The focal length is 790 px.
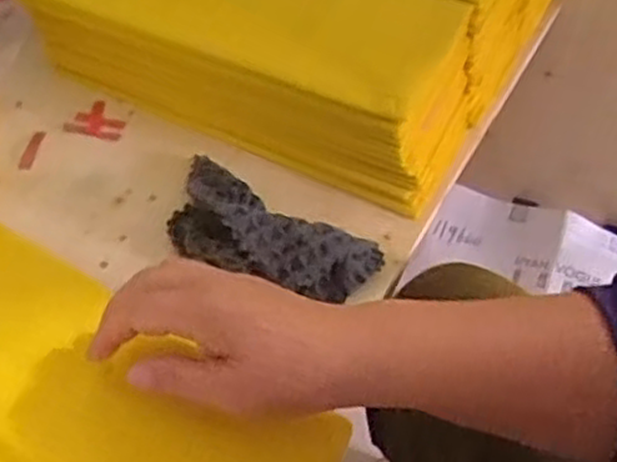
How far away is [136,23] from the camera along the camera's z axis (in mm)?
610

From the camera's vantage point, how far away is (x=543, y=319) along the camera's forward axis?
383mm

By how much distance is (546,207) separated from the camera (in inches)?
41.56

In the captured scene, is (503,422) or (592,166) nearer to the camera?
(503,422)

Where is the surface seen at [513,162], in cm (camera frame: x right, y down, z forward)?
(25.9, -9.1, 103.3)

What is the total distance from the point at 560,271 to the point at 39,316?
682 millimetres

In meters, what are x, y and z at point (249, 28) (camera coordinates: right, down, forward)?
(-0.046, -0.158, 0.592)

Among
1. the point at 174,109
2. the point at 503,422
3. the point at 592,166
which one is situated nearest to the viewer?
the point at 503,422

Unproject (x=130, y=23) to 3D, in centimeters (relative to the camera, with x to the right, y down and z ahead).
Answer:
(-14.5, -16.9, 61.2)

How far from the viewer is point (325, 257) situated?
55.8 cm

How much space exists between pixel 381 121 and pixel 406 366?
237 mm

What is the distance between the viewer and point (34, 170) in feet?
2.092

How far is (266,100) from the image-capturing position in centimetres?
60.6

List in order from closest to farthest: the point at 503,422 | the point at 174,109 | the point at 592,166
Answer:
the point at 503,422 < the point at 174,109 < the point at 592,166

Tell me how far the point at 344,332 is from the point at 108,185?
0.322 meters

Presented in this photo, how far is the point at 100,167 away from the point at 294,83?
0.189 meters

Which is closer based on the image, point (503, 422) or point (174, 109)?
point (503, 422)

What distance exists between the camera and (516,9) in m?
0.775

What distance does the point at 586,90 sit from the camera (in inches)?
37.09

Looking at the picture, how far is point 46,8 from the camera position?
0.645 meters

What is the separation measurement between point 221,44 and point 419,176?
183 mm

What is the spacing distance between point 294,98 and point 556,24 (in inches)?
17.19
